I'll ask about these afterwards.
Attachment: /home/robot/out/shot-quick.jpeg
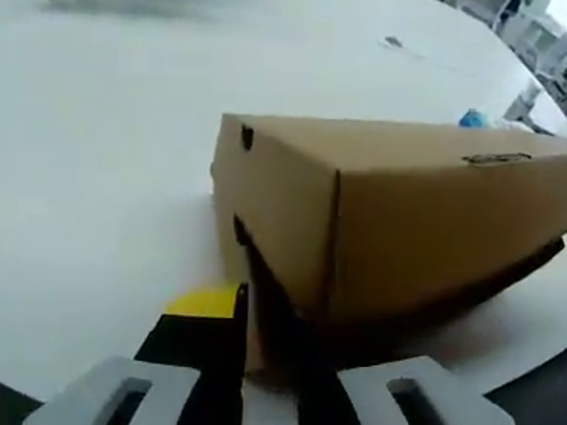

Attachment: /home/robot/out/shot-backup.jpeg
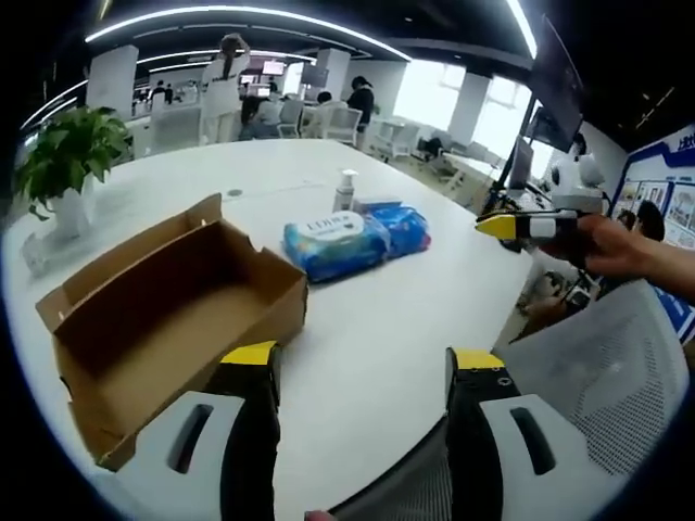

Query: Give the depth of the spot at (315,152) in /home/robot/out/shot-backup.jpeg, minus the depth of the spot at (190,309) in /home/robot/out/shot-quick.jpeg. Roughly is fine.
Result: 82 cm.
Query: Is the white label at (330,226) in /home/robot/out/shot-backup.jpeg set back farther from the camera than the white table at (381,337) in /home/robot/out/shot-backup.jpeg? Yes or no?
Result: Yes.
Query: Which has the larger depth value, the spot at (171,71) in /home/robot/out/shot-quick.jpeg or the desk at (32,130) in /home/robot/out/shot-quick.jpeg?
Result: The spot at (171,71) in /home/robot/out/shot-quick.jpeg.
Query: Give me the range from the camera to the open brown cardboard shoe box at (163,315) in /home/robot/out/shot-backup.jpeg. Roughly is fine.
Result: 21 cm.
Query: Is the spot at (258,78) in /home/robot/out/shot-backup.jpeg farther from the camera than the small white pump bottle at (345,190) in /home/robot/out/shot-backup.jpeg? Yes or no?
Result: Yes.
